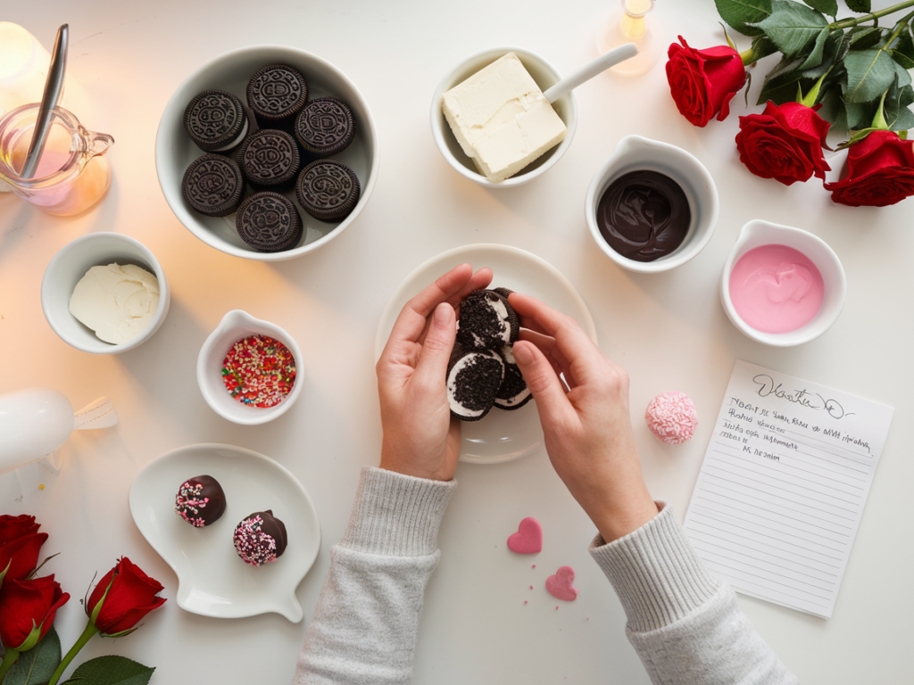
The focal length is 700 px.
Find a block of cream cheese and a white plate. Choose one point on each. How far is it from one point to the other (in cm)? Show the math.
Block of cream cheese: pixel (502, 118), depth ~ 53.9 cm
White plate: pixel (511, 276), depth ~ 57.6 cm
Offset in the image plane ~ 12.0 cm
Depth offset = 57.6 - 53.9 = 3.7 cm
Distance = sqrt(offset in the image plane**2 + depth offset**2) = sqrt(12.0**2 + 3.7**2) = 12.6 cm
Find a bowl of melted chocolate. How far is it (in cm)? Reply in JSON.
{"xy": [651, 206], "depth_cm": 56.2}
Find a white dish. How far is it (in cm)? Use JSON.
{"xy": [237, 84], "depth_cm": 55.9}
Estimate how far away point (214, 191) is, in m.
0.53
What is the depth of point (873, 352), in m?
0.59
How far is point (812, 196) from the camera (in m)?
0.59
